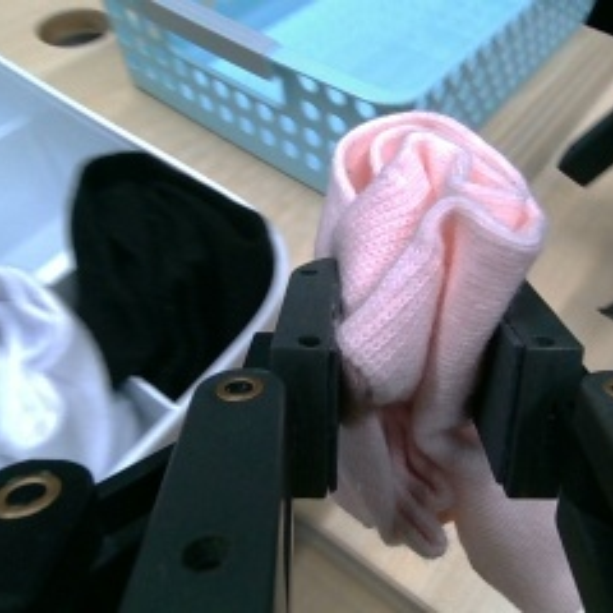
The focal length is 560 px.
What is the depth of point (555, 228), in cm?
29.8
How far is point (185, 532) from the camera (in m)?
0.05
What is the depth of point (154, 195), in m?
0.18
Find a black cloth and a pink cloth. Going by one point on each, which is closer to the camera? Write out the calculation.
Black cloth: pixel (172, 246), depth ~ 16.9 cm
Pink cloth: pixel (435, 220), depth ~ 8.5 cm
Comparison: 8.5 < 16.9
Closer: pink cloth
